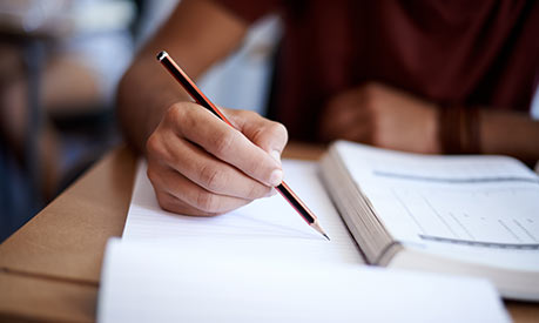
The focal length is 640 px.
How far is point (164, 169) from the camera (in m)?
0.44
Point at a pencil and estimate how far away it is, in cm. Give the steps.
Location: (219, 114)
Endpoints: (160, 53), (329, 239)
Apparent size = sqrt((329 - 160)^2 + (239 - 53)^2) = 251 px
True size: about 16.5 cm
Distance from the camera = focal length * true size / apparent size = 640 * 16.5 / 251 = 42.1 cm
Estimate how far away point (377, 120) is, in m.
0.63
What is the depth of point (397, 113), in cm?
64.3
